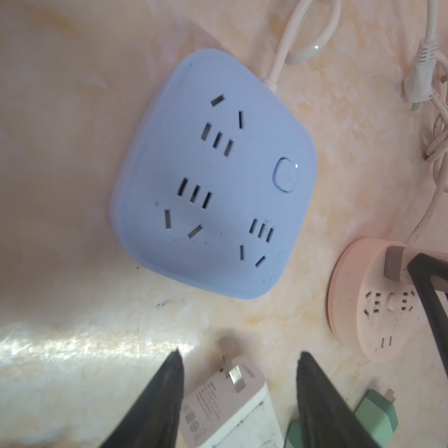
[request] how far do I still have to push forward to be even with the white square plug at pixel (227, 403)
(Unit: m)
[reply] Something like 0.023 m.
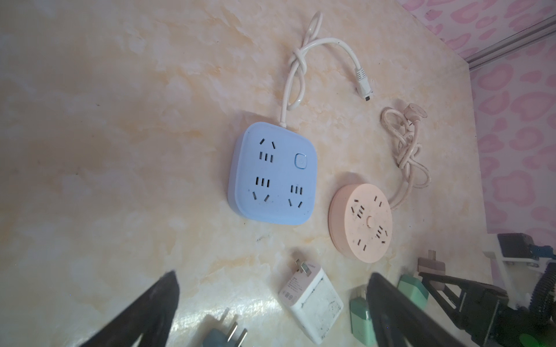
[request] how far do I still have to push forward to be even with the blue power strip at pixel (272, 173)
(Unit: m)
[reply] Something like 0.119 m.
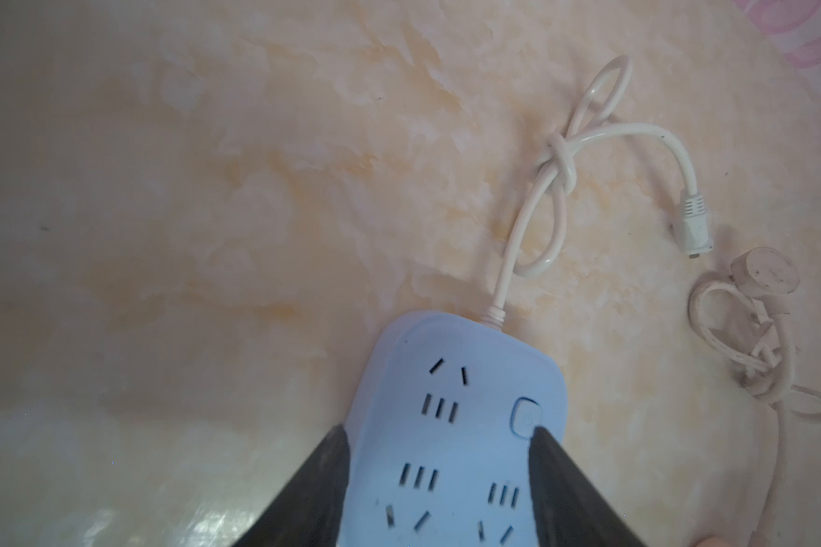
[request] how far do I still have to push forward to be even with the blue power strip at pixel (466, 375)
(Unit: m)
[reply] Something like 0.036 m.
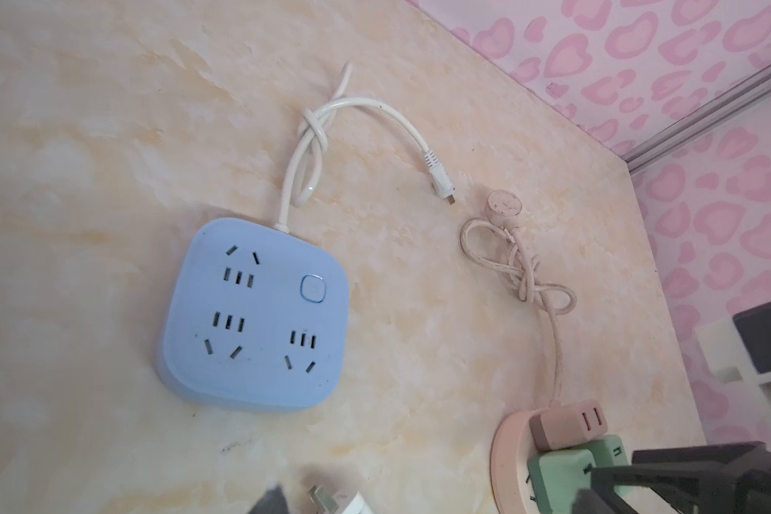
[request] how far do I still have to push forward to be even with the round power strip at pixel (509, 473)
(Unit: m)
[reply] Something like 0.159 m.
